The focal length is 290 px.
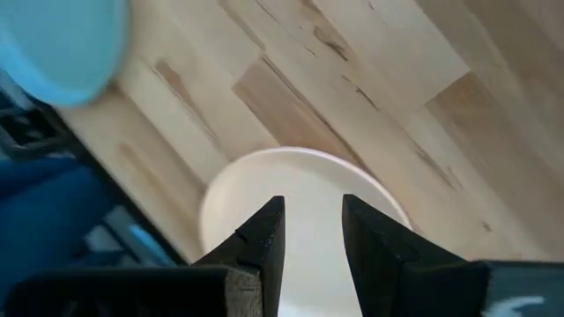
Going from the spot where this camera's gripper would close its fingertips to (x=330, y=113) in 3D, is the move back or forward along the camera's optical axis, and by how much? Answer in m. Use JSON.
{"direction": "forward", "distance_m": 0.100}

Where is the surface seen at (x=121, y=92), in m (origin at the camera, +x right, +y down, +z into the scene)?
(-0.159, -0.064, 0.270)

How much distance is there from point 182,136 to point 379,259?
9.05 inches

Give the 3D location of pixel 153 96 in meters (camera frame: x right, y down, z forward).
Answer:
(-0.122, -0.058, 0.259)

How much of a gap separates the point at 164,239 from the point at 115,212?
7.2 centimetres

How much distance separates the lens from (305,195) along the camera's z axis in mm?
238

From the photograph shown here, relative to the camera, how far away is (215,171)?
26.3cm

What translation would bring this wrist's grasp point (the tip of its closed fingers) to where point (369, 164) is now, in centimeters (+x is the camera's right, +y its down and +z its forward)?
(5.0, -1.5, 10.2)

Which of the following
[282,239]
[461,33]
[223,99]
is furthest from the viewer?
[223,99]

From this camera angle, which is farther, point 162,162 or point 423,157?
point 162,162

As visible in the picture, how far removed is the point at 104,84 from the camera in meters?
0.262

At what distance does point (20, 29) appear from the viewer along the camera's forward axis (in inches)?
11.20

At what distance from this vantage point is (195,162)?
267 mm

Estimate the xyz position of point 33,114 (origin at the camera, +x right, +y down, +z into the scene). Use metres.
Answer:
(-0.263, -0.047, 0.292)

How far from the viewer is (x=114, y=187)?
1.048 feet

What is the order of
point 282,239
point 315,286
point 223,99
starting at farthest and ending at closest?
point 315,286, point 223,99, point 282,239

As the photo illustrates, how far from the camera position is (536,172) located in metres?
0.177

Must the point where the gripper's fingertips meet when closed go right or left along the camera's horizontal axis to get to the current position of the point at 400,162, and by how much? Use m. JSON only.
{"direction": "right", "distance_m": 0.070}

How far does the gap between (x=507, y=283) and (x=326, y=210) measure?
0.202 meters

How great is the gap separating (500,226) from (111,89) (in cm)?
34.5

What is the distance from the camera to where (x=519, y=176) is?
0.181m

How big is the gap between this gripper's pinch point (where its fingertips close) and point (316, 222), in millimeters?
140

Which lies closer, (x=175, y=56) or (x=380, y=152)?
(x=380, y=152)

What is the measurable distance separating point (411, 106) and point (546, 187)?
97 mm

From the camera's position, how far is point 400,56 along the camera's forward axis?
0.182 m

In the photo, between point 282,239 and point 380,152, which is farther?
point 380,152

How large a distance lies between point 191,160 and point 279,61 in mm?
126
